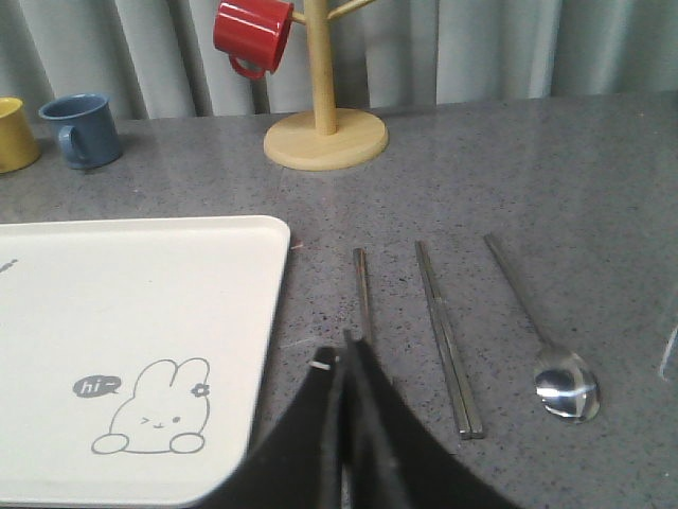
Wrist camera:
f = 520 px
Q: Would point 559,361 be farther from the viewpoint than point 201,194? Return a boolean.
A: false
Q: Say whether point 89,27 is located less than 60 inches from the camera that shot this. Return a boolean.
A: true
Q: Which of the two, point 657,138 or point 185,413, is further from the camera?
A: point 657,138
Q: What is the depth value of point 233,461, in inches?
A: approx. 11.3 inches
Q: Along the viewing direction, how far away is point 662,192, in inches?
A: approx. 19.1 inches
Q: How far does point 559,361 sit from point 657,138, in inches?
A: approx. 14.6 inches
